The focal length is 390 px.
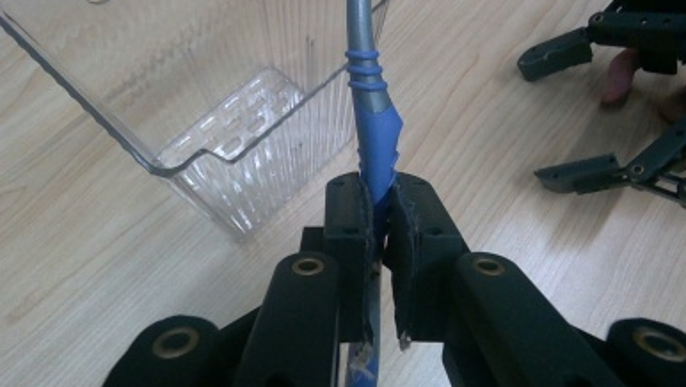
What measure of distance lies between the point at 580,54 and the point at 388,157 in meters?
0.213

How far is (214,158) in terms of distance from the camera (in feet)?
0.414

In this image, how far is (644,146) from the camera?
24.9cm

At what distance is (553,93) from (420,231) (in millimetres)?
236

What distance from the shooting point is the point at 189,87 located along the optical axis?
21.4 cm

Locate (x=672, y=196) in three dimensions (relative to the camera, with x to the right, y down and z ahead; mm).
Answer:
(159, 1, 186)

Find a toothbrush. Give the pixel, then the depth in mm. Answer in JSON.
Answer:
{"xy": [372, 130], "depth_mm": 88}

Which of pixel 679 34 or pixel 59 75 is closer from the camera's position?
pixel 59 75

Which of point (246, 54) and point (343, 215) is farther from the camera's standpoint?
point (246, 54)

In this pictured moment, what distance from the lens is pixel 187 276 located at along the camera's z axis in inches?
8.12

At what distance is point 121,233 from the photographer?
0.213m

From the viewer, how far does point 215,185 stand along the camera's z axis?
0.141 m

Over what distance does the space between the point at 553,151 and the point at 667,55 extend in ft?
0.257

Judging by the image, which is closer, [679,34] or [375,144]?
[375,144]

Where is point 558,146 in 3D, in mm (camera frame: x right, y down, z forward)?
(138, -30, 246)

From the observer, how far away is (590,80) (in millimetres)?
266

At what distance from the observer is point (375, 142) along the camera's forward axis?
89 mm

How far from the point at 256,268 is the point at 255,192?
0.054m

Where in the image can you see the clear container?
[183, 96]
